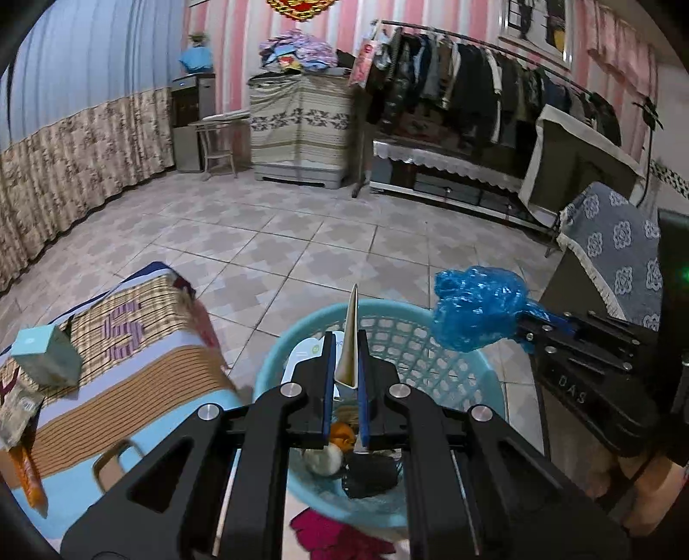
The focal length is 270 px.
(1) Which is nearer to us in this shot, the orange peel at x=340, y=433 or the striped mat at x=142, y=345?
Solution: The striped mat
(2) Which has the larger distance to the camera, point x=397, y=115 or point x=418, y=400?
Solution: Point x=397, y=115
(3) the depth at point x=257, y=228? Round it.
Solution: Around 1.4 metres
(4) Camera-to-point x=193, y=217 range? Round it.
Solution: Around 1.5 metres
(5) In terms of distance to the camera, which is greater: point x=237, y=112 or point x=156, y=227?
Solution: Point x=237, y=112
